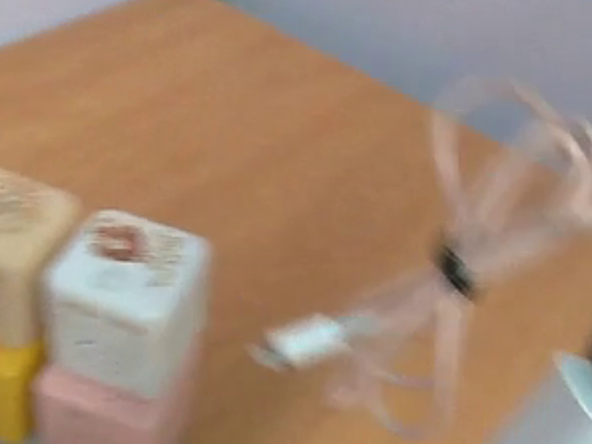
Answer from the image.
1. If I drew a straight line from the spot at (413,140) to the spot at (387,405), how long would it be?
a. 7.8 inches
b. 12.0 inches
b
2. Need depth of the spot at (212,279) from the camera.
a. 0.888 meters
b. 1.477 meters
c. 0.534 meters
c
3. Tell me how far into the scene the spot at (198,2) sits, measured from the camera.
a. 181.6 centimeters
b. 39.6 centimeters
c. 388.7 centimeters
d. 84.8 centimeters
d
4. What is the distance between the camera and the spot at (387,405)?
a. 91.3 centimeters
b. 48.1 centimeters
b
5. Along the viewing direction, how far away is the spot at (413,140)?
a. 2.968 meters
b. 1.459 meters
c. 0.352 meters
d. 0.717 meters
d
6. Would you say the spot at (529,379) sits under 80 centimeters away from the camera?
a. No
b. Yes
b
